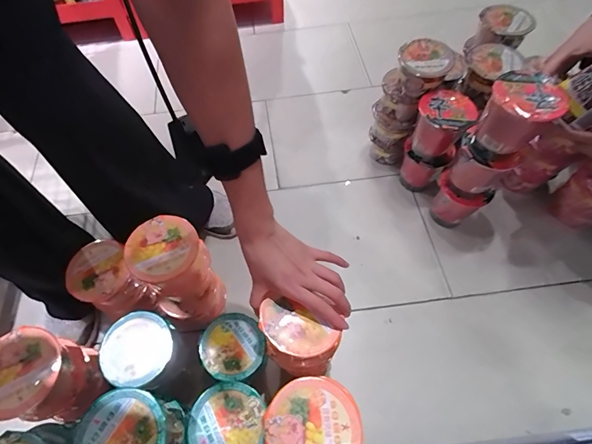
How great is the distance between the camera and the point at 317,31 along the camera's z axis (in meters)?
1.123

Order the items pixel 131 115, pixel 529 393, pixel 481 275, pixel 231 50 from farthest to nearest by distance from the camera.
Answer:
1. pixel 481 275
2. pixel 529 393
3. pixel 131 115
4. pixel 231 50

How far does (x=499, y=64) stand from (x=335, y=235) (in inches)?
17.05

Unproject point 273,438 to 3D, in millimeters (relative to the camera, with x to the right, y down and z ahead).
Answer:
(-24, 222, 366)

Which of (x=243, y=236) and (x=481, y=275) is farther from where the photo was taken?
(x=481, y=275)

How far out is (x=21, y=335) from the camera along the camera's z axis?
1.361ft

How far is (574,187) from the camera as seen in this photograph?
2.352 ft

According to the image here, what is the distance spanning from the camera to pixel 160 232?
0.484m

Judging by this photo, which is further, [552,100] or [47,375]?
[552,100]

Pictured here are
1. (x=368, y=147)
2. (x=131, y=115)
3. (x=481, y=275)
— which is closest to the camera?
(x=131, y=115)

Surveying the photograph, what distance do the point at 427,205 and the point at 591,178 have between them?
0.286 m

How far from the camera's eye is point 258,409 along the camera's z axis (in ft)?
1.440

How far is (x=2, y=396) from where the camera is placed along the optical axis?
377 mm

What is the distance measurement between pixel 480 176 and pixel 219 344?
1.663 ft

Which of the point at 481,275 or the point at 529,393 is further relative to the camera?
the point at 481,275

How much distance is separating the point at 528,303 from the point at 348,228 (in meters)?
0.368

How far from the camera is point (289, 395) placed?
1.271 ft

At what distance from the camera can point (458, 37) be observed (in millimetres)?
1153

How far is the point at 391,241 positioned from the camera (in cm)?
77.4

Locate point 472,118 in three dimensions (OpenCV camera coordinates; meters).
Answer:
(0.314, -0.186, 0.664)

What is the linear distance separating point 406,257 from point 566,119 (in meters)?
0.344

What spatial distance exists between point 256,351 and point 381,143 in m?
0.532

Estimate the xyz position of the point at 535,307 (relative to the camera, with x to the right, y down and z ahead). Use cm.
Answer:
(45.5, 16.4, 71.8)
